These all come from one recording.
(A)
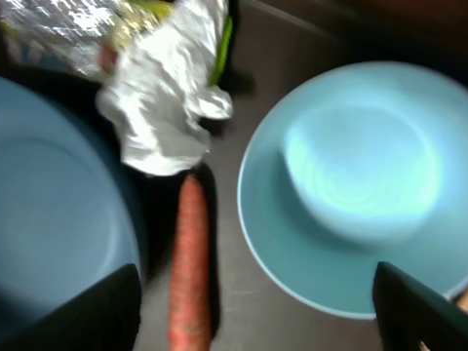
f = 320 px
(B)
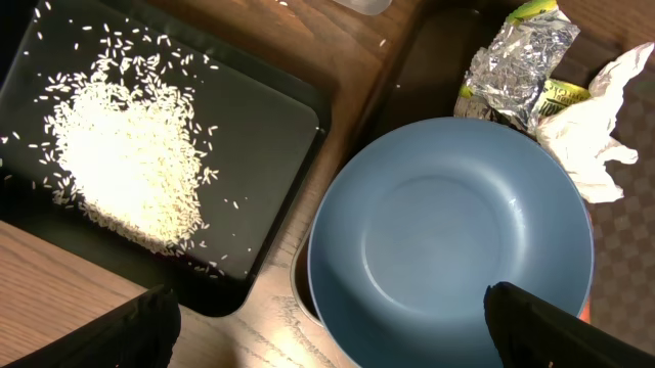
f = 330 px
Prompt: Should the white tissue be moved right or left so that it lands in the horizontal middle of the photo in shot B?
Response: left

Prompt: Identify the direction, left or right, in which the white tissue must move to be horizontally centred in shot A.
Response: right

